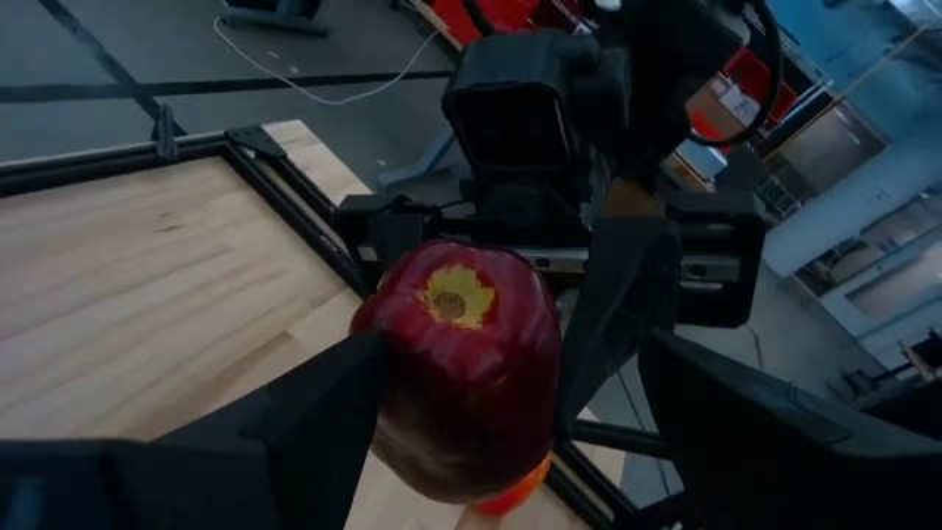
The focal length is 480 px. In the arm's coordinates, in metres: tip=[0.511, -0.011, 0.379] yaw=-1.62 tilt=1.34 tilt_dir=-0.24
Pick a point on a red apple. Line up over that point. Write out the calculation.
Red apple: at (462, 314)
Going straight down, the gripper lands at: (510, 358)
Error right in the image ≈ -0.013 m
Error up in the image ≈ 0.007 m
Image right, in the arm's axes = (cos(yaw), sin(yaw)) = (cos(-1.62), sin(-1.62)) = (-0.049, -0.999)
Image up, in the arm's axes = (-sin(yaw), cos(yaw)) = (0.999, -0.049)
Move = error right * image right + error up * image up = -0.013 * (-0.049, -0.999) + 0.007 * (0.999, -0.049) = (0.008, 0.013) m
Goal = tip + move = (0.511, -0.011) + (0.008, 0.013) = (0.519, 0.002) m
Length of the move = sqrt(0.008^2 + 0.013^2) = 0.015 m
Lined up to begin with (within 0.02 m)? 0.015 < 0.02, so yes
